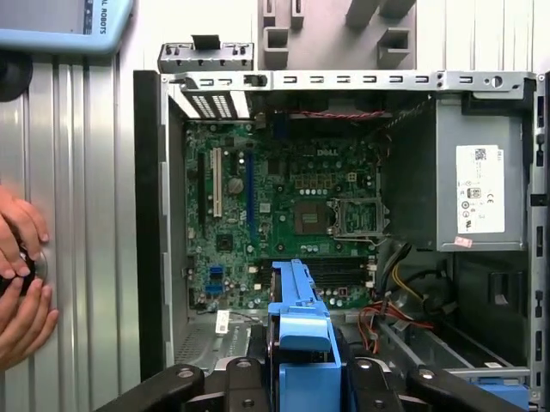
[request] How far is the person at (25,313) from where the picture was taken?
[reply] In camera coordinates, the person at (25,313) has a depth of 16.3 in.
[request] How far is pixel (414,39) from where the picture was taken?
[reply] In camera coordinates, pixel (414,39) has a depth of 17.8 in.
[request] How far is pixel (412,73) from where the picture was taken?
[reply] In camera coordinates, pixel (412,73) has a depth of 11.0 in.
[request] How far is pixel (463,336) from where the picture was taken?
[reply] In camera coordinates, pixel (463,336) has a depth of 15.2 in.
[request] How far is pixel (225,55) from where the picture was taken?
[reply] In camera coordinates, pixel (225,55) has a depth of 12.5 in.
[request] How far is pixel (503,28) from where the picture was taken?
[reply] In camera coordinates, pixel (503,28) has a depth of 18.0 in.
